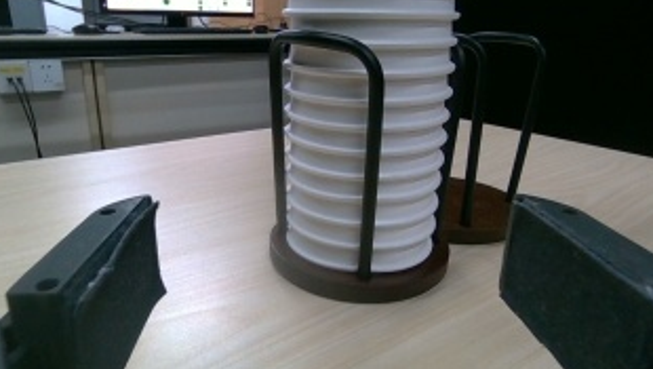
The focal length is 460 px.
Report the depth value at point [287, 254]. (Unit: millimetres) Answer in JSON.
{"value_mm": 259}
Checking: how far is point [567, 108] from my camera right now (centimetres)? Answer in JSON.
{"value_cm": 87.8}
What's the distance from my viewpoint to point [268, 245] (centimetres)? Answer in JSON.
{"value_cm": 29.3}
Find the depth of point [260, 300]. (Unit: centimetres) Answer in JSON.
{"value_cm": 23.6}
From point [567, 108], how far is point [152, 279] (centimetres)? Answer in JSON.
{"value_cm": 93.1}
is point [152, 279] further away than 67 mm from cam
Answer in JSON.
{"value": true}
